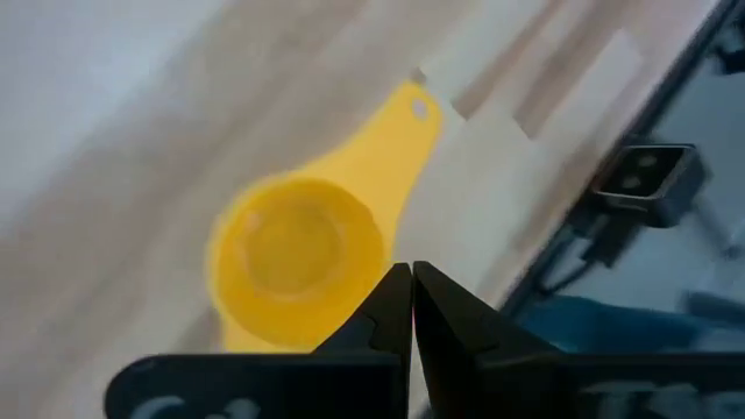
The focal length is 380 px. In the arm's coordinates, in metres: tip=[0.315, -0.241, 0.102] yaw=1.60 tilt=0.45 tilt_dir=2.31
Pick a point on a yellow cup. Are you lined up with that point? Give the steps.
Yellow cup: pixel (305, 253)
Spot straight below the gripper: (331, 238)
Offset right in the image ≈ -0.014 m
Offset up in the image ≈ -0.008 m
Image right, in the arm's axes = (cos(yaw), sin(yaw)) = (cos(1.60), sin(1.60)) = (-0.029, 1.000)
Image up, in the arm's axes = (-sin(yaw), cos(yaw)) = (-1.000, -0.029)
Move = offset right × image right + offset up × image up = -0.014 × (-0.029, 1.000) + (-0.008) × (-1.000, -0.029) = (0.008, -0.014) m
Target = tip + move = (0.315, -0.241) + (0.008, -0.014) = (0.323, -0.255) m
Distance to move = √(0.008² + (-0.014)²) = 0.016 m
Lined up (within 0.02 m)? 0.016 < 0.02, so yes
